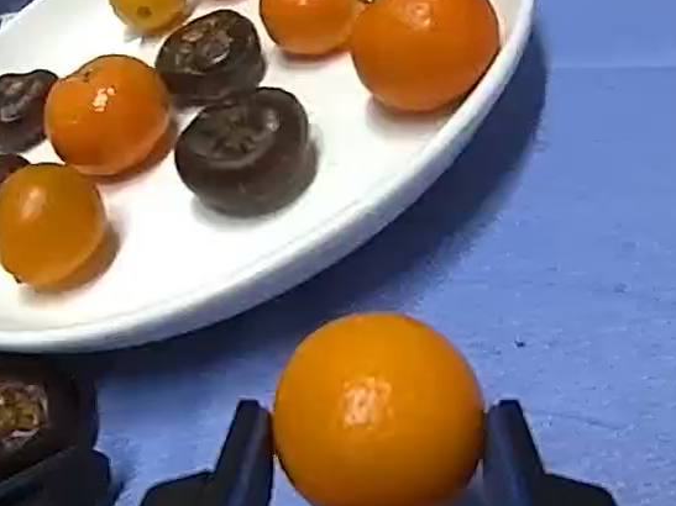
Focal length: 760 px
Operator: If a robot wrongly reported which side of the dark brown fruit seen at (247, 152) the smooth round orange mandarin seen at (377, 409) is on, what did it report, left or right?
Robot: left
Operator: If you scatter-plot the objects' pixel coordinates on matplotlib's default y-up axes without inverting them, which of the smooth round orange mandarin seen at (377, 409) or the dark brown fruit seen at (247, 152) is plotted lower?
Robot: the dark brown fruit
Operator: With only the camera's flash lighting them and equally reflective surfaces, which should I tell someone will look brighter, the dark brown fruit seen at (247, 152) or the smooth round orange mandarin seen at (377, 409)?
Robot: the smooth round orange mandarin
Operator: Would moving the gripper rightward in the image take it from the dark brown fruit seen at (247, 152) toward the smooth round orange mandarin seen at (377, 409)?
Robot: yes
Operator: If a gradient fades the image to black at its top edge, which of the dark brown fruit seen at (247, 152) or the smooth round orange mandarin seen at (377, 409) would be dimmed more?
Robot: the dark brown fruit
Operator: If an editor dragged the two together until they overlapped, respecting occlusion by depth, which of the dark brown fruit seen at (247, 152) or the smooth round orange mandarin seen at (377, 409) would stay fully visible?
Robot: the smooth round orange mandarin
